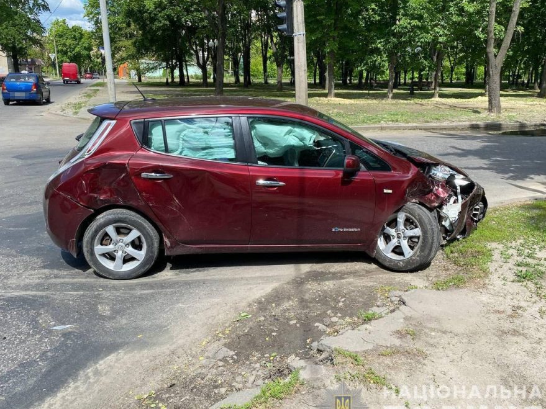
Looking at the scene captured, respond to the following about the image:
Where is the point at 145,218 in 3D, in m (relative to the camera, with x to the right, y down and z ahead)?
(-1.20, 0.13, 4.40)

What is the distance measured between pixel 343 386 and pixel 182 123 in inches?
109

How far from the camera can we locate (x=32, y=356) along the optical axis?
129 inches

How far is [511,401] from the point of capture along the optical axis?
2768 millimetres

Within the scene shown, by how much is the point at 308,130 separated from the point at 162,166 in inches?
56.7

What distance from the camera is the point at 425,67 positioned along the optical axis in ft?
99.9

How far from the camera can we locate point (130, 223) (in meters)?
4.35

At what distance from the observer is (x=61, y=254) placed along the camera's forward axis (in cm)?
512

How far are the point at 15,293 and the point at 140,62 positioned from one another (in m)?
60.3

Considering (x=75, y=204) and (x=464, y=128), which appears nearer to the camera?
(x=75, y=204)

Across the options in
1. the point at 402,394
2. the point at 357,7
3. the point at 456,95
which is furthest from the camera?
the point at 456,95

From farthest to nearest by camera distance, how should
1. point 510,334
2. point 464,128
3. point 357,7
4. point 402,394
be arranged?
1. point 357,7
2. point 464,128
3. point 510,334
4. point 402,394

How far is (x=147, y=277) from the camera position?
15.1 feet

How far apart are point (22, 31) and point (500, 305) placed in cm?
5560

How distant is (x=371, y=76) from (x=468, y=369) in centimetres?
5686

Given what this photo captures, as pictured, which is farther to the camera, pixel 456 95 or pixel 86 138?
pixel 456 95

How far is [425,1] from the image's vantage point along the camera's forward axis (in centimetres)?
2645

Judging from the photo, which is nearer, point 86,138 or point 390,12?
point 86,138

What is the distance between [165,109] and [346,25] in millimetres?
25532

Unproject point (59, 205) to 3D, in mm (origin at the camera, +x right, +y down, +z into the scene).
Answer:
(-1980, 12, 4319)

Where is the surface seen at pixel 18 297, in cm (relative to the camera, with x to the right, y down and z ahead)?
(-225, 82, 411)

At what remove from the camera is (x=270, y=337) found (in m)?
3.50

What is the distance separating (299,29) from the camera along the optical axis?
11.2 meters
